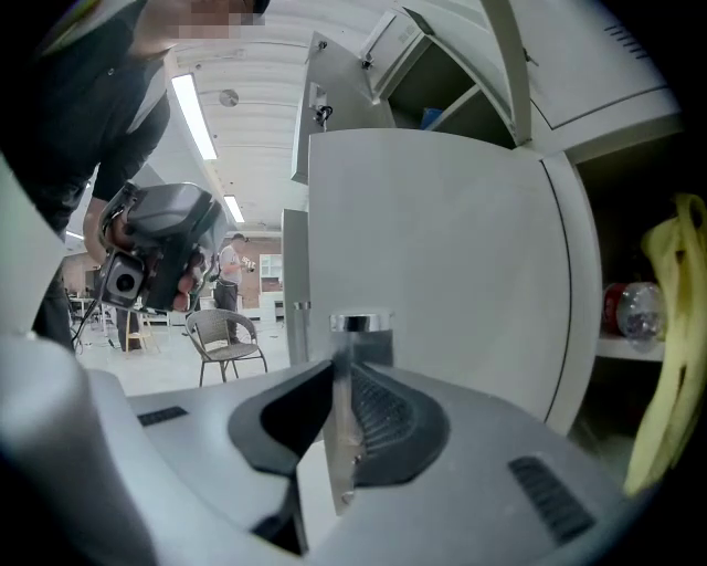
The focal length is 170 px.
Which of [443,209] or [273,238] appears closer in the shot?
[443,209]

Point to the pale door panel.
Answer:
(442,266)

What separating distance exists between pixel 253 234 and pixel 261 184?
1846 mm

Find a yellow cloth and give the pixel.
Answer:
(681, 341)

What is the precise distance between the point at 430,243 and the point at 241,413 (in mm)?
136

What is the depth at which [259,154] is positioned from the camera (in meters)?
2.031

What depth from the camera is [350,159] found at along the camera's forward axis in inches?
4.72

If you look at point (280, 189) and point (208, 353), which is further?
point (280, 189)

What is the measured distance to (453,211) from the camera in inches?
4.21

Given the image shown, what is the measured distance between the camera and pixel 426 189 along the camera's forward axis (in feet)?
0.359

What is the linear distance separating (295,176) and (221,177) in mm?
3489

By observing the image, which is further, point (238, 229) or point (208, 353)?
point (238, 229)

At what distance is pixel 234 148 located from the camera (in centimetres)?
178.8

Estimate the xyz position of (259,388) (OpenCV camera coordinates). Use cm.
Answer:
(-4.0, 4.9, 6.2)

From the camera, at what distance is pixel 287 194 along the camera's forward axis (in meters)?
3.286

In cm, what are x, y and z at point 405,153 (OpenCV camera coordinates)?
(4.6, -10.3, 11.3)

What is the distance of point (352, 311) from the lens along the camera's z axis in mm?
118

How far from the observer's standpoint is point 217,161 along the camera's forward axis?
6.279 ft

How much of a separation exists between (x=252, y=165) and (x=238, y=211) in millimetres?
1191
